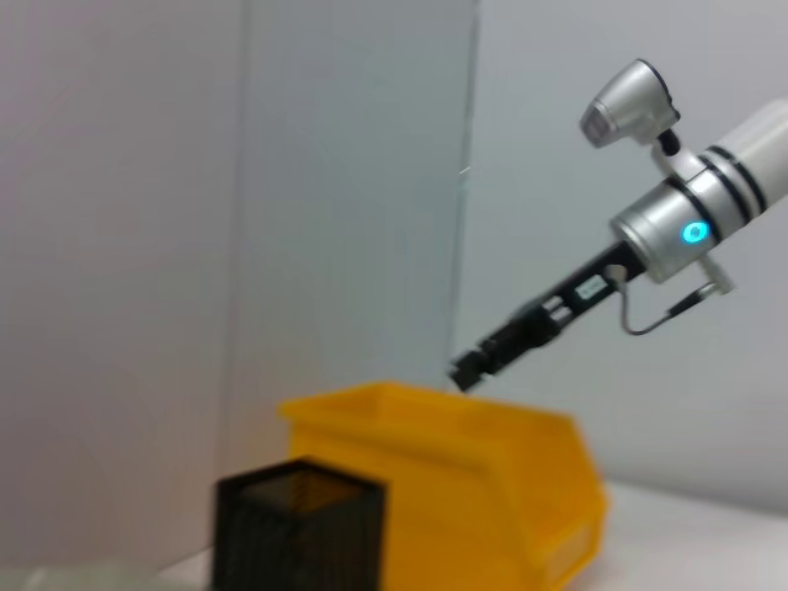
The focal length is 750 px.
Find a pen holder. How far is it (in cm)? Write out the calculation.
Location: (297, 531)
Edges: (214, 525), (383, 525)
Span in pixels = 383 - 214 = 169 px
Actual span ~ 9.4 cm
Depth = focal length * actual span / span in pixels = 750 * 9.4 / 169 = 41.7 cm
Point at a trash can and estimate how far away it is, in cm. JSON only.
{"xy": [468, 482], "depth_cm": 48.6}
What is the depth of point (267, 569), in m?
0.40
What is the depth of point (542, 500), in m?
0.59
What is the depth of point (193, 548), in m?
0.59
